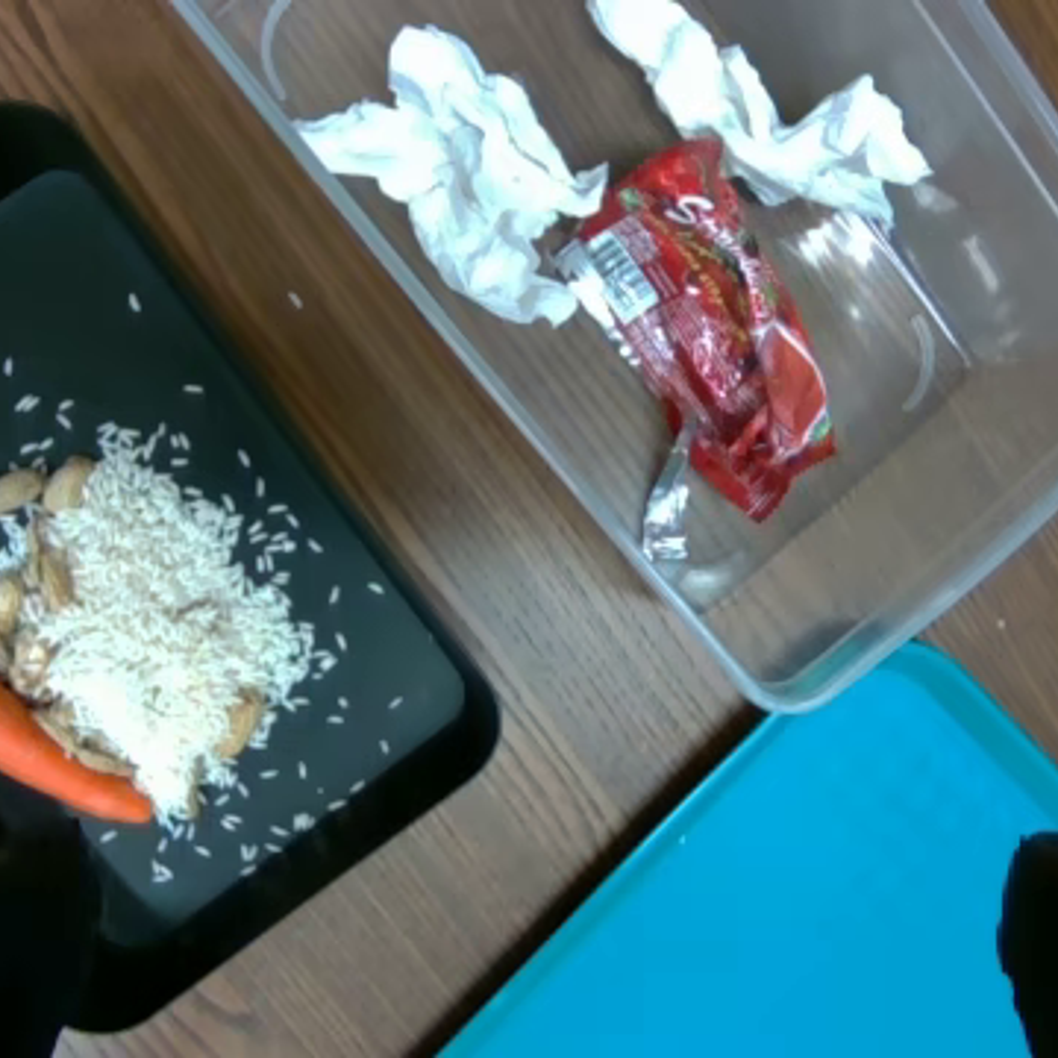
gripper aperture needed for the red wrapper near (671, 268), in centimeters? 6.3 centimeters
How long is the red wrapper near (671, 268), measured along its longest visible side, in centimeters? 12.3 centimeters
